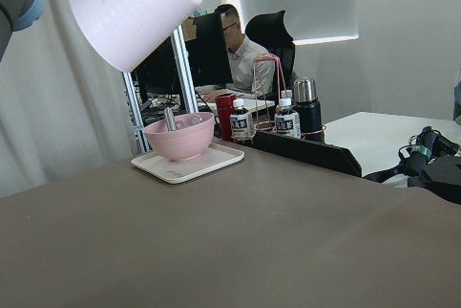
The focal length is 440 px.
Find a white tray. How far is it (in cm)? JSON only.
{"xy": [218, 156], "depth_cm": 116.5}
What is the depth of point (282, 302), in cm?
54.7
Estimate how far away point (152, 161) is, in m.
1.245
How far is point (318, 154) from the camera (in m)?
0.962
